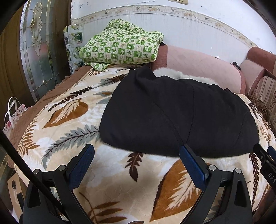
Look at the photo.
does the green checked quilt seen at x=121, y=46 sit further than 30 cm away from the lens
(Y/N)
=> Y.
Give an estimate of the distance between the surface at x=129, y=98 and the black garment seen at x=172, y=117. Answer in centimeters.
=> Somewhere around 10.1 cm.
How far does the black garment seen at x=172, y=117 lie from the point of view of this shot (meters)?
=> It's 0.189 m away.
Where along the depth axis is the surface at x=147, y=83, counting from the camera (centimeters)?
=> 23.2 cm from the camera.
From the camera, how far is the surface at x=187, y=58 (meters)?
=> It's 0.550 m away.
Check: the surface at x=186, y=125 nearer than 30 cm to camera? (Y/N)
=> Y.
